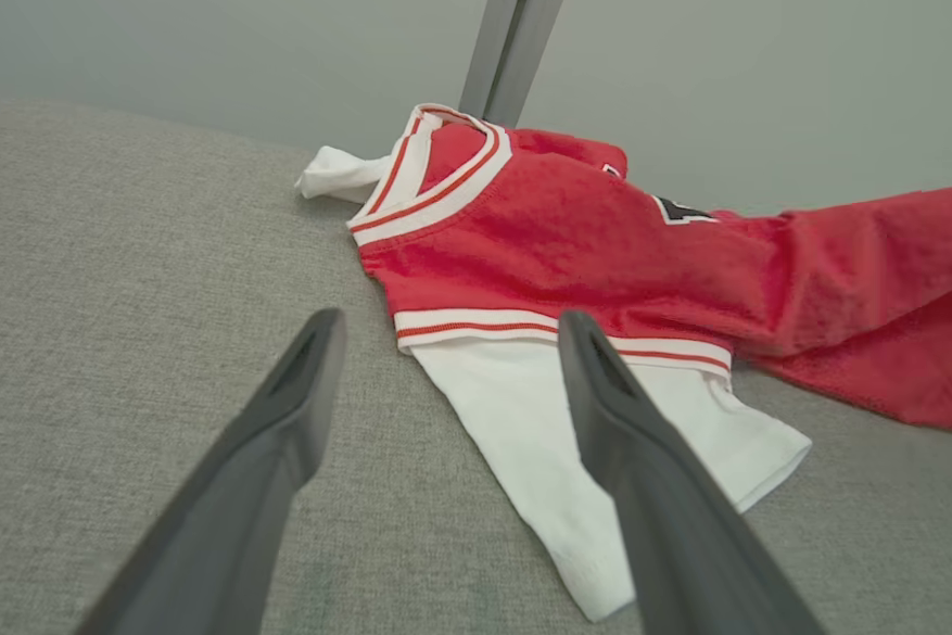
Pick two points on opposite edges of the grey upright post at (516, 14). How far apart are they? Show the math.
True size ≈ 8.1 cm
Endpoints: (486, 3), (553, 28)
Size in the image = √((553 − 486)² + (28 − 3)²) = 72 px
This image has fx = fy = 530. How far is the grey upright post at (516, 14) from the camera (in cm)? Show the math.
Depth = focal length × true size ÷ size in the image = 530 × 8.1 ÷ 72 = 59.6 cm
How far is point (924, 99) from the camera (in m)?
0.68
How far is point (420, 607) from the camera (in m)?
0.15
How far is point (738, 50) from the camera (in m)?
0.62
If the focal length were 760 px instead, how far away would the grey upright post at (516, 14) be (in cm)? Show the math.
Depth = focal length × true size ÷ size in the image = 760 × 8.1 ÷ 72 = 85.5 cm
